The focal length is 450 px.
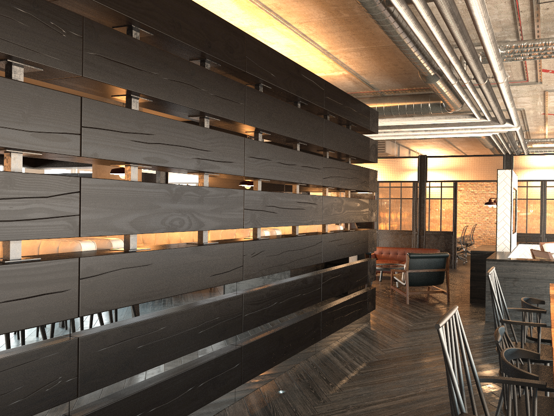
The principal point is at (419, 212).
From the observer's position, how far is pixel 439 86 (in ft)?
15.6

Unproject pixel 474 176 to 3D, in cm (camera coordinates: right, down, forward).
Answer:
(123, -81, 1020)

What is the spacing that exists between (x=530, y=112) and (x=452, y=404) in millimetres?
6528

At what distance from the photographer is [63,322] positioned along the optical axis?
7.04 feet

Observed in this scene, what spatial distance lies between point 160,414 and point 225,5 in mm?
3051

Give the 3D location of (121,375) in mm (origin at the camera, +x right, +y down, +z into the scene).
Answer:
(-1579, 862, 2391)

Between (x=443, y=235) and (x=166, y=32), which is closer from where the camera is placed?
(x=166, y=32)

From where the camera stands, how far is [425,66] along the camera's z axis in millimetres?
4233

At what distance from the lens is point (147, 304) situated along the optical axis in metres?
2.60

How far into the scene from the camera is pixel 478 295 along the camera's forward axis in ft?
23.4

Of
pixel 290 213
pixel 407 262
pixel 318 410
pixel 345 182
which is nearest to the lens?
pixel 318 410

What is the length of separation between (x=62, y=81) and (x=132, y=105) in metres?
0.35

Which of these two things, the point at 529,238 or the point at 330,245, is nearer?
the point at 330,245

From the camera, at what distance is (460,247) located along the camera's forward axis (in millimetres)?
12364

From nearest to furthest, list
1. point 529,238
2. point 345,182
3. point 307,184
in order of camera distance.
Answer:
point 307,184 → point 345,182 → point 529,238

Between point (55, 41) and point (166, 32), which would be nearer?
point (55, 41)

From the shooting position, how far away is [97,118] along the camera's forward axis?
7.34 feet

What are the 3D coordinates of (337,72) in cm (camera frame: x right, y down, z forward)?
(-99, -169, 544)

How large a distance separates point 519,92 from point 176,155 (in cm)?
473

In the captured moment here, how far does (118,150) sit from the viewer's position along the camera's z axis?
235 centimetres

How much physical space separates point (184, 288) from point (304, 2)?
2366 millimetres

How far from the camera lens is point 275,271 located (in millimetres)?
3729

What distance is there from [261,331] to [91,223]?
1734mm
